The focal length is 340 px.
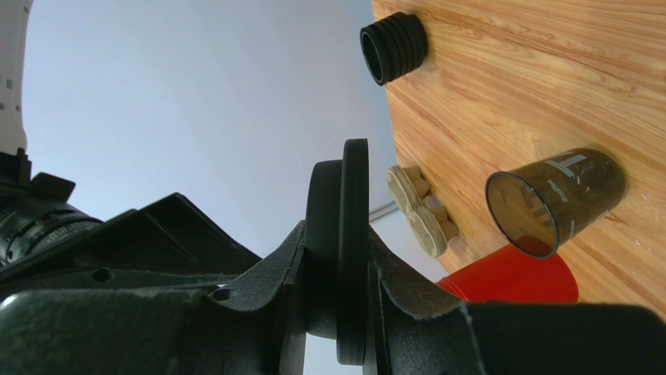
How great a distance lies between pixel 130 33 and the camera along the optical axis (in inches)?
23.36

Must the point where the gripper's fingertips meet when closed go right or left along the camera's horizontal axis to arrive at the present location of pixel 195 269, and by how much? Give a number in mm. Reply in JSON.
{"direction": "left", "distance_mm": 78}

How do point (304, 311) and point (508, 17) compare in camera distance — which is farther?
point (508, 17)

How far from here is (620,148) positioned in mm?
292

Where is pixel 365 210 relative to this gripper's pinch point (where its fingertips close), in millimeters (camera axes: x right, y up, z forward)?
(9, 12, -45)

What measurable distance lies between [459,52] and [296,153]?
0.485 meters

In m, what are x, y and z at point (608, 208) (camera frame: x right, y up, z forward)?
(0.239, -0.016, 0.295)

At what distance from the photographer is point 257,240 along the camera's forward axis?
3.136 ft

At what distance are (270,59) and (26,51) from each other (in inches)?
16.05

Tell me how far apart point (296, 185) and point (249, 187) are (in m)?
0.122

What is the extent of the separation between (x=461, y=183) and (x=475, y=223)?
8.2 cm

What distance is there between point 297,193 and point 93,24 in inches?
21.48

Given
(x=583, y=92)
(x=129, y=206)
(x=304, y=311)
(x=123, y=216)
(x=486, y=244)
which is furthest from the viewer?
(x=129, y=206)

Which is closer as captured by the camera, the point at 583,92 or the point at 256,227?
the point at 583,92

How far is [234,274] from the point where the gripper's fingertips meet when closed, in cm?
7.2

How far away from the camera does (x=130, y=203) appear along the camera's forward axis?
0.778 m

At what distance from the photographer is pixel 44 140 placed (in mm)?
642

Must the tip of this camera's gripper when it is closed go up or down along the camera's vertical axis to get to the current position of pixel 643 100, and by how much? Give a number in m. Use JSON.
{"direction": "up", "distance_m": 0.088}

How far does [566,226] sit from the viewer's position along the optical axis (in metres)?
0.273

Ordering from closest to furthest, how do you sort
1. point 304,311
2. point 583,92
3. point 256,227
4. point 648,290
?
1. point 304,311
2. point 583,92
3. point 648,290
4. point 256,227

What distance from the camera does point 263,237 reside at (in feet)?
3.141

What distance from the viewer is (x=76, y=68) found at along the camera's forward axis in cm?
59.7

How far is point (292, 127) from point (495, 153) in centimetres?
47.7

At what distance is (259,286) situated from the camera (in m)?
0.080

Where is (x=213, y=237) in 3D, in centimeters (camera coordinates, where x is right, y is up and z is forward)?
(-7.6, -2.8, 20.6)

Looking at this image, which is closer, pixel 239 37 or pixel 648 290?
pixel 648 290

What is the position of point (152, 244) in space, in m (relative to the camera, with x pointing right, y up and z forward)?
(-0.109, -0.032, 0.196)
